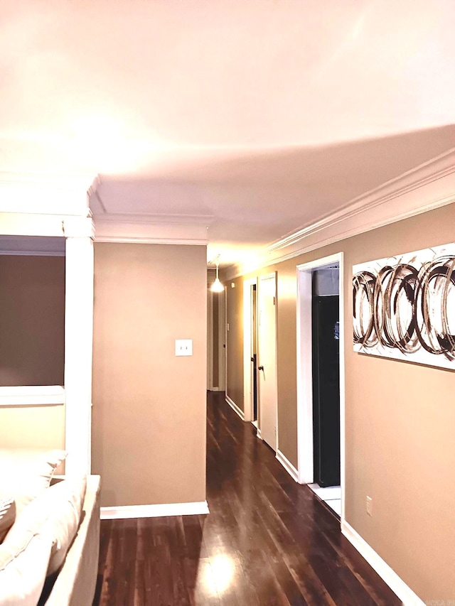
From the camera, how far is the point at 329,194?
2.93 metres

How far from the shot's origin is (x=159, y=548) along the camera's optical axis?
313cm

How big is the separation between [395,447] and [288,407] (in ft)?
6.79

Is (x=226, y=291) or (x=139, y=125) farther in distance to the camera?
(x=226, y=291)

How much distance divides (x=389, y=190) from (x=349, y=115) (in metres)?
1.07

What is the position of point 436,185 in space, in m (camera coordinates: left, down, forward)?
(-1.04, -0.58, 2.35)

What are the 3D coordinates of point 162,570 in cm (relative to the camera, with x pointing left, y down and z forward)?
(39, 162, 287)

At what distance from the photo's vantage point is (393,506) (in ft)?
9.05

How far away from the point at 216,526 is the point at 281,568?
725 mm

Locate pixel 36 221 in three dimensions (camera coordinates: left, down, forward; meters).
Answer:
(1.02, -0.44, 2.53)

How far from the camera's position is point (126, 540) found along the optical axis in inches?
127

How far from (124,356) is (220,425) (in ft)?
10.6

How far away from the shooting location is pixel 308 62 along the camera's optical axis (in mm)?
1380

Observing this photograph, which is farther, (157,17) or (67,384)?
(67,384)

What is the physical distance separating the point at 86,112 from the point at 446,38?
1.20m

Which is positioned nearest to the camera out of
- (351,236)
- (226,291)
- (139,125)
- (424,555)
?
(139,125)

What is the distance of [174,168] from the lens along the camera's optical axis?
2.35m

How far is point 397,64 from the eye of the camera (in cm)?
139

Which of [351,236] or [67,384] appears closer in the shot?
[67,384]

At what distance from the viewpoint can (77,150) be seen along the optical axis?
2.12 metres

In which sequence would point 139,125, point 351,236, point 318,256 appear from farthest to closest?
point 318,256, point 351,236, point 139,125

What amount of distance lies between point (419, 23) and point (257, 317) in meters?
5.17

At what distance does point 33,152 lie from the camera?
7.09 feet
